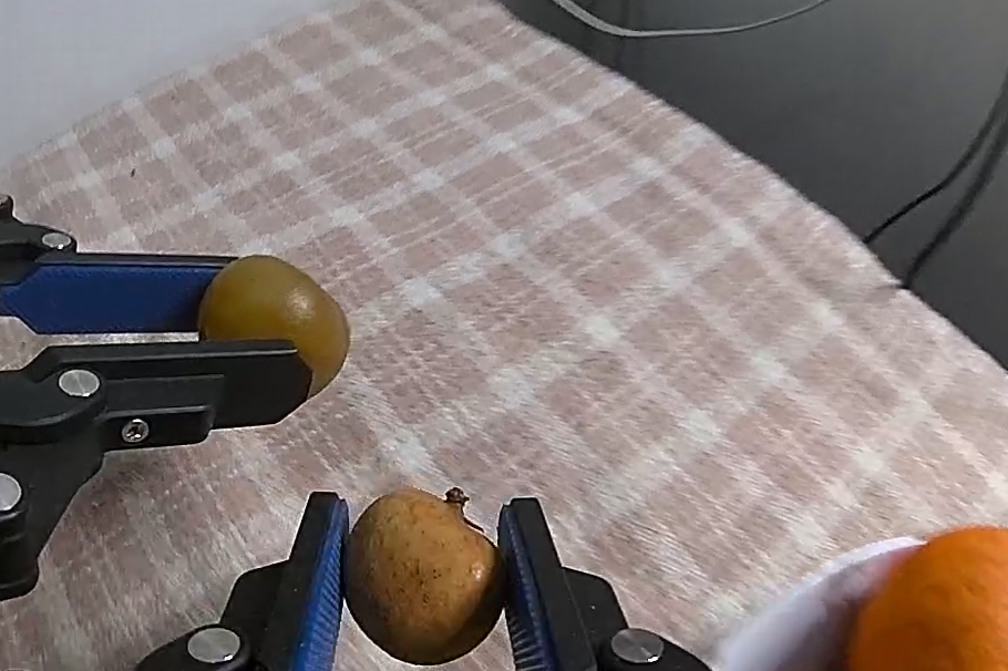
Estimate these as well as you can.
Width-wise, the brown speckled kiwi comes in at 0.026 metres.
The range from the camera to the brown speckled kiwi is 0.101 metres.
